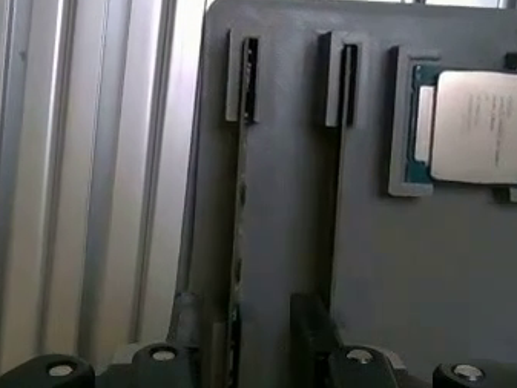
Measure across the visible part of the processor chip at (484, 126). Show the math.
Actual size ≈ 4.2 cm
Opposite edges: (481, 183), (487, 73)
Apparent size = sqrt((487 - 481)^2 + (183 - 73)^2) = 110 px
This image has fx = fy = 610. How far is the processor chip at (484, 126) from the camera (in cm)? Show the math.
Depth = focal length * actual size / apparent size = 610 * 4.2 / 110 = 23.3 cm
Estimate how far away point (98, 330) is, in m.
0.255
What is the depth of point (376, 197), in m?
0.243
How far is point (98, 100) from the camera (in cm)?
25.3
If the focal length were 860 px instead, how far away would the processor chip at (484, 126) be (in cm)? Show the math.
Depth = focal length * actual size / apparent size = 860 * 4.2 / 110 = 32.8 cm
